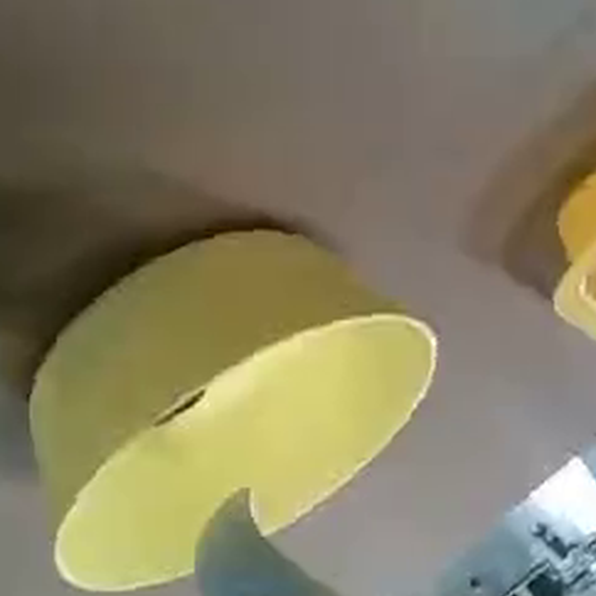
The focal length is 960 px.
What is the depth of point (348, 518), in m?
0.525
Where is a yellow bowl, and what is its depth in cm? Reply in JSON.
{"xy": [240, 402], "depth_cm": 31.9}
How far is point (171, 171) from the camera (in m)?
0.224
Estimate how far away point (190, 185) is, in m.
0.232
